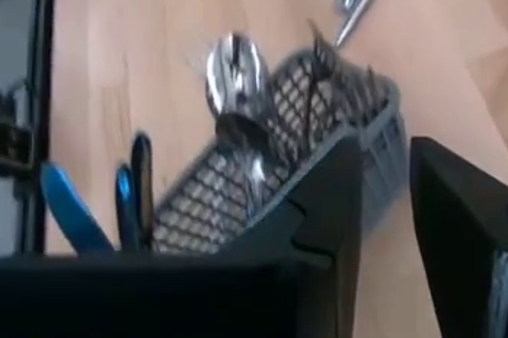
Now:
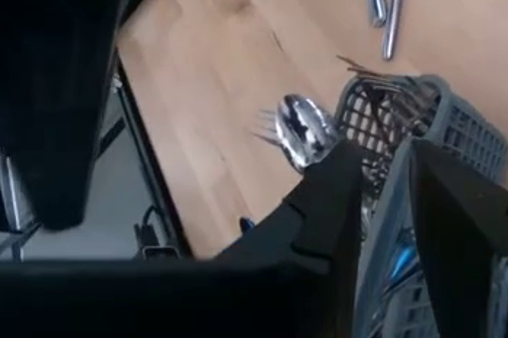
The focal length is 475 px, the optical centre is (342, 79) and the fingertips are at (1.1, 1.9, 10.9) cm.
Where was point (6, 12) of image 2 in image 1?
out of view
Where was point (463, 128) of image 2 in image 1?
[390, 140]
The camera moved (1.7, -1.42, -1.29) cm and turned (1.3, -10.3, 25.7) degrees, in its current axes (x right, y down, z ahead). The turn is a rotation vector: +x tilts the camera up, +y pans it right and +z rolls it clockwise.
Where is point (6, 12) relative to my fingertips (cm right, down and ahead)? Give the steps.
Same point in image 1: out of view, so can't triangulate
Depth: about 13.6 cm
Right of the camera = (x - centre x) * depth / focal length = (6 - 342) * 13.6 / 475 = -9.6 cm
Down from the camera = (y - centre y) * depth / focal length = (12 - 79) * 13.6 / 475 = -1.9 cm
Offset = (right, down, depth) - fingertips = (-9.6, -1.9, 13.6) - (1.1, 1.9, 10.9) = (-10.7, -3.8, 2.7) cm
Would the fingertips close on that exact spot? no
